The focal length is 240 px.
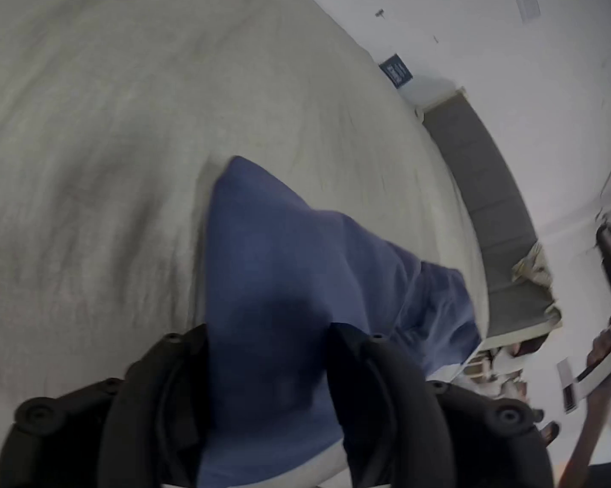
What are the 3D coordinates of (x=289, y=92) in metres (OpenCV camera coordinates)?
(-0.011, -0.144, 0.202)

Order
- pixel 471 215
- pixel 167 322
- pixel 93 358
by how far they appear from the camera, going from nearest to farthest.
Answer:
pixel 93 358
pixel 167 322
pixel 471 215

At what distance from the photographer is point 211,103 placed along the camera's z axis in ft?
0.422

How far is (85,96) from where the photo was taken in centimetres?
6.7

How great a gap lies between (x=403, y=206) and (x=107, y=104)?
1.224 feet

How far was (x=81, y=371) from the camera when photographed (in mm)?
56

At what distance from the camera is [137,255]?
83 millimetres

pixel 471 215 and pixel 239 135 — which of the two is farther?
pixel 471 215

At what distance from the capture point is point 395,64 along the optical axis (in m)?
0.922

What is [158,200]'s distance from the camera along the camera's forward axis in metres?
0.094

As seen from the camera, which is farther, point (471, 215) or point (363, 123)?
point (471, 215)

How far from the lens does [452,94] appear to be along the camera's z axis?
39.03 inches

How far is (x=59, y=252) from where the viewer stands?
58mm

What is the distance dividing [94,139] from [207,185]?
6.2 cm

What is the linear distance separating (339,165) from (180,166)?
0.540ft

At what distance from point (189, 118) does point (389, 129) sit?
1.442 ft

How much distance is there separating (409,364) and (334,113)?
0.272 meters

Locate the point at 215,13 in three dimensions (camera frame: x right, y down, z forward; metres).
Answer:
(-0.078, -0.220, 0.148)

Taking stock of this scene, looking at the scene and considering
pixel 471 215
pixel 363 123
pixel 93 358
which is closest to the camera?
pixel 93 358

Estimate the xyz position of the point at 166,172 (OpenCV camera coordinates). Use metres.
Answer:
(-0.066, -0.033, 0.099)

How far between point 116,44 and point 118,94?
4.5cm

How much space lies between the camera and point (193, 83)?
0.120 m

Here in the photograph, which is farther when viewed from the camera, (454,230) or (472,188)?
(472,188)
